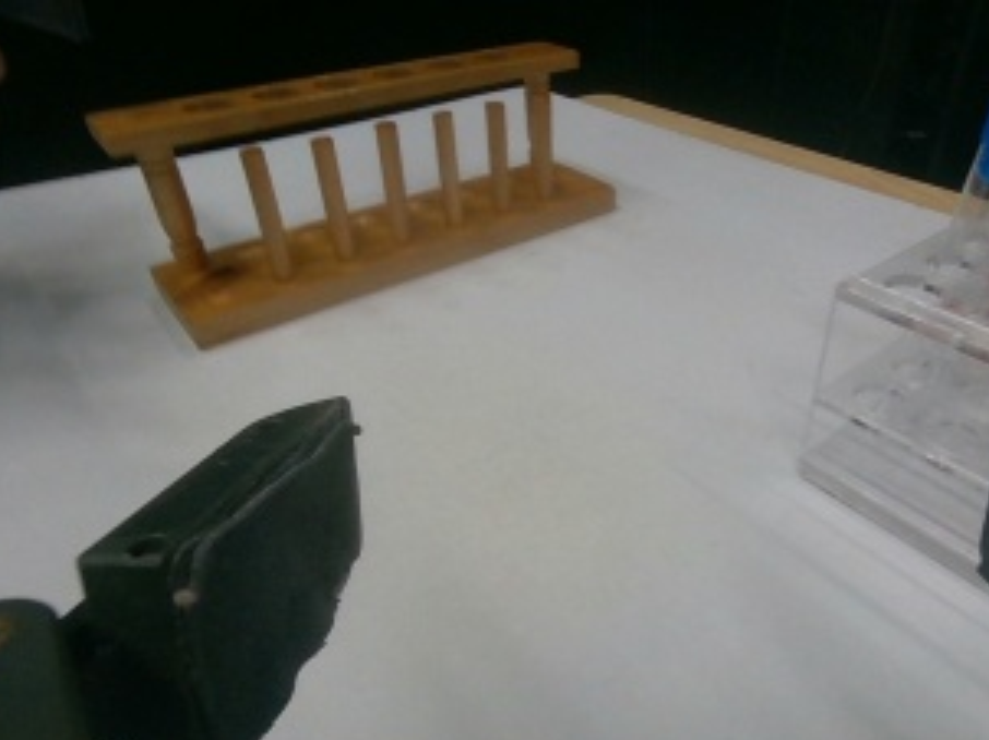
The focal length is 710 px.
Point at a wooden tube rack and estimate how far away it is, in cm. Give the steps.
Location: (250, 286)
Edges: (163, 226), (547, 126)
Size in pixels = √((547 − 163)² + (226 − 126)²) = 397 px
Actual size ≈ 19.3 cm
Depth = focal length × actual size ÷ size in pixels = 710 × 19.3 ÷ 397 = 34.5 cm
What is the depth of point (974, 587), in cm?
20.3
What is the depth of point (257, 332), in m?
0.318
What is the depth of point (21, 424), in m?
0.265
